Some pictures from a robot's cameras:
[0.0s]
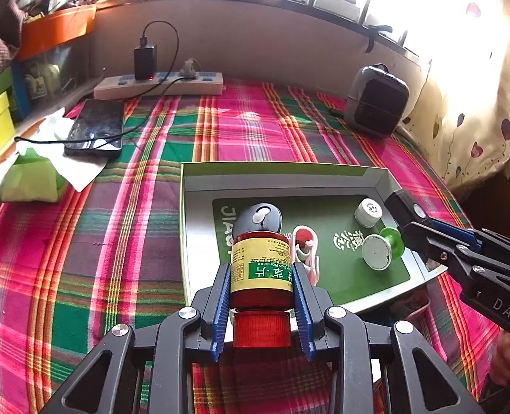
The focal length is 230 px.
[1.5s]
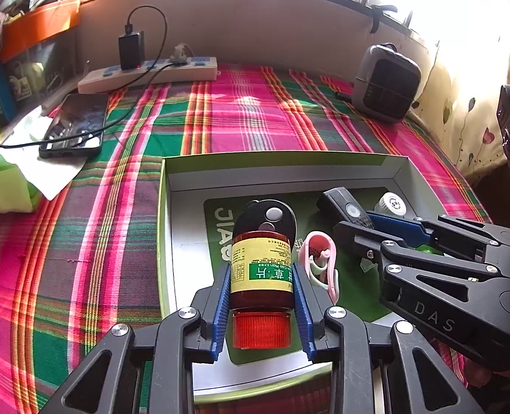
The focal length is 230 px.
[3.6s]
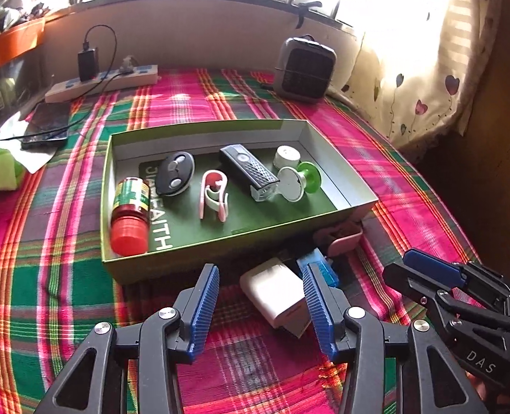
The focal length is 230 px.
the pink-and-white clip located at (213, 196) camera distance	18.7 centimetres.
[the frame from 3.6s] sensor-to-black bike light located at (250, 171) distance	20.4 centimetres.
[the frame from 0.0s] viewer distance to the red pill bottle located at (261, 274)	9.9 centimetres.
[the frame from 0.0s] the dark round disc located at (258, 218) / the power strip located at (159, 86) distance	32.3 centimetres.
